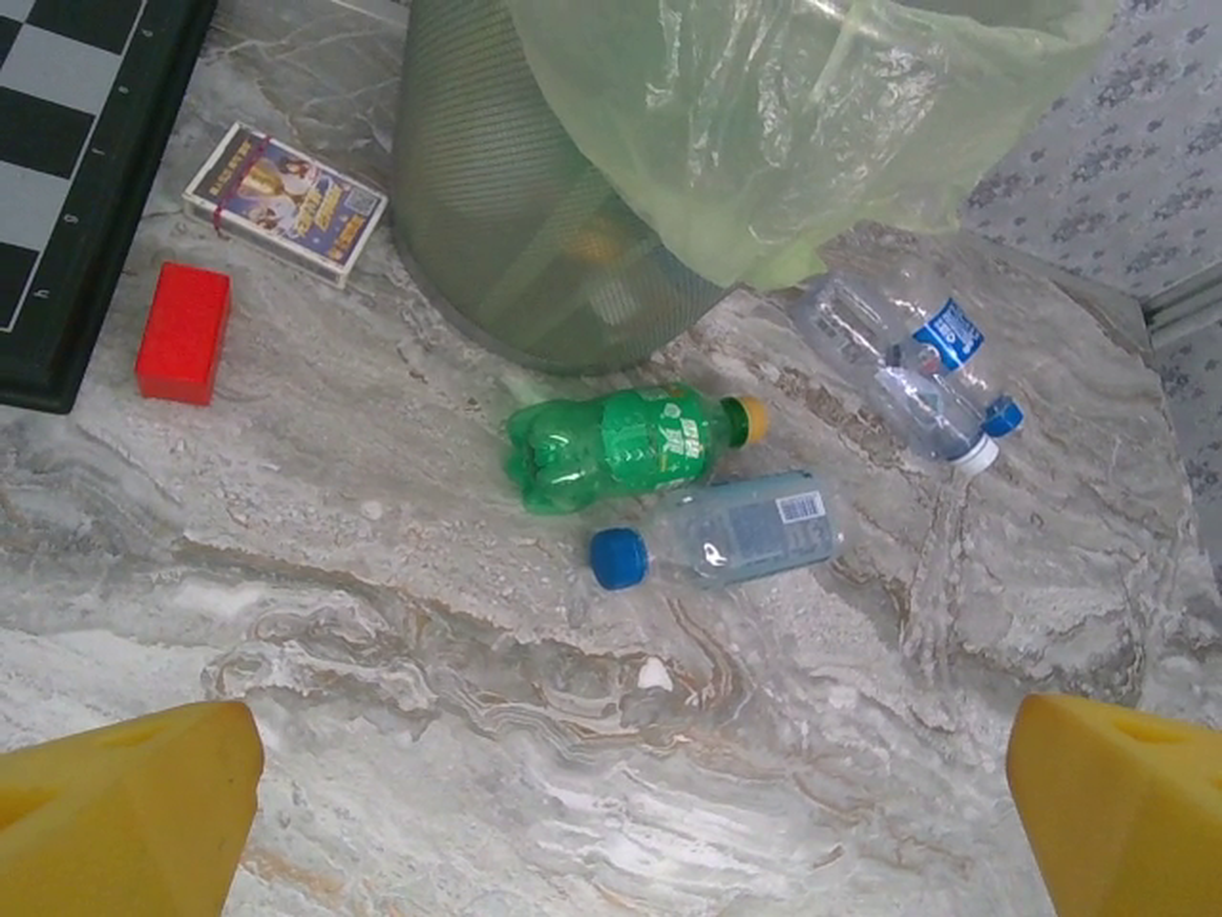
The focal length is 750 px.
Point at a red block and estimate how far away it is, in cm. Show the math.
Location: (184, 333)
Opposite edges: (170, 399), (196, 268)
Apparent size = sqrt((196 - 170)^2 + (399 - 268)^2) = 134 px
Real size ≈ 6.5 cm
Depth = focal length * real size / apparent size = 750 * 6.5 / 134 = 36.4 cm
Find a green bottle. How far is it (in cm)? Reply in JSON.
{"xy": [621, 446], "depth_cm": 39.9}
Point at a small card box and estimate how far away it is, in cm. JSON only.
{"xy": [287, 176], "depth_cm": 41.1}
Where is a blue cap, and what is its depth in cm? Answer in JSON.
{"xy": [619, 558], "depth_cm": 39.2}
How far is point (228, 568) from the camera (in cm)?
35.0
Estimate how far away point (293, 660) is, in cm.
34.9
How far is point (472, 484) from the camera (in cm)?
41.6
